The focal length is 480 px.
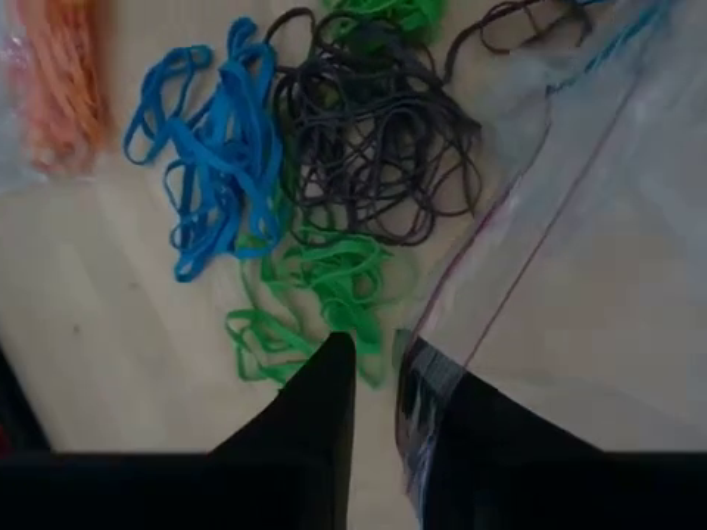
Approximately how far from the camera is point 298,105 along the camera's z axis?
10.09 inches

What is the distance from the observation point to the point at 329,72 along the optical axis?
0.802 feet

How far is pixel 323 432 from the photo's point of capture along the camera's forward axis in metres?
0.06

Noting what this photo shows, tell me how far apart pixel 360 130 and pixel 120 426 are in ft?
0.93

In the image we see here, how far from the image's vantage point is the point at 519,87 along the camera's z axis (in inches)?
9.09

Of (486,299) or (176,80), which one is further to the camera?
(176,80)

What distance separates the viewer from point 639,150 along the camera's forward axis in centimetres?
21.9

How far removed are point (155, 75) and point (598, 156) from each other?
251mm

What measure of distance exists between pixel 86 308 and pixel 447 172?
10.89 inches

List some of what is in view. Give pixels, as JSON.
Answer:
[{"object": "rubber bands", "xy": [333, 147]}]

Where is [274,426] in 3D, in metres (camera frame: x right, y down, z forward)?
(-0.011, 0.022, 0.063)

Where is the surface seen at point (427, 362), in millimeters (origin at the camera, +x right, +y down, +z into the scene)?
(14, 18, 89)

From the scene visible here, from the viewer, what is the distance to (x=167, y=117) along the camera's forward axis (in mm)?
292

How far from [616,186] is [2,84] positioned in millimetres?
385

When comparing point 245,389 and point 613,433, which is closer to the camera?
point 613,433

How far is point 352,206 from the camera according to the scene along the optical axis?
26.2 centimetres

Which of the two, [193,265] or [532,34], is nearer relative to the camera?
[532,34]

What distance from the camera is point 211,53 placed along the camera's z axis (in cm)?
27.9
